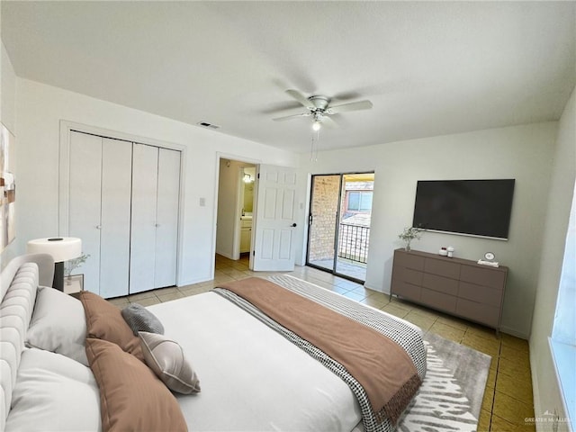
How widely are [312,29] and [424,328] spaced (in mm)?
3185

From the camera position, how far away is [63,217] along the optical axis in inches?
109

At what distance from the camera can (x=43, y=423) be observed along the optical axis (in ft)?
2.18

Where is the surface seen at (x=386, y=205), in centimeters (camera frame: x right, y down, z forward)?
(163, -17, 410)

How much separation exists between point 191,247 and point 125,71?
95.7 inches

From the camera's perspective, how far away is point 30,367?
86 cm

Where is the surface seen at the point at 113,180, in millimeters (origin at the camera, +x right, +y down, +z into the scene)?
(-2180, -445, 3107)

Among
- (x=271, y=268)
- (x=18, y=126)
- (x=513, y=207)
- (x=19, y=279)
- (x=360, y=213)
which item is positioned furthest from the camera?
(x=360, y=213)

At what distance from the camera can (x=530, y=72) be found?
71.4 inches

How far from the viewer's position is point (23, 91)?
245 centimetres

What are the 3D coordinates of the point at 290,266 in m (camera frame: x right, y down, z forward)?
(0.05, 1.04, 5.08)

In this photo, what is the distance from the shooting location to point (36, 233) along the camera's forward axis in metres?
2.64

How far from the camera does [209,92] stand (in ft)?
8.15

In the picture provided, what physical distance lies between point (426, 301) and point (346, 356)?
2.53 metres

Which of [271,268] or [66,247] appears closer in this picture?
[66,247]

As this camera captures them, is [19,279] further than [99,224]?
No

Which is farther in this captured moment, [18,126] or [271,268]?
[271,268]

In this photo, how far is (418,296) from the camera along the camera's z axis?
3.41 m

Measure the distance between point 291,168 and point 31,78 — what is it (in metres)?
3.65

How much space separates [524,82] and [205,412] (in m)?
3.03

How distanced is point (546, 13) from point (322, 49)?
119 cm

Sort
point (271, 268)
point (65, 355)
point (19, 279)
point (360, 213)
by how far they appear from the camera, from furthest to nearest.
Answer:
point (360, 213)
point (271, 268)
point (19, 279)
point (65, 355)

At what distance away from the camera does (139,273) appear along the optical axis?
3416 millimetres
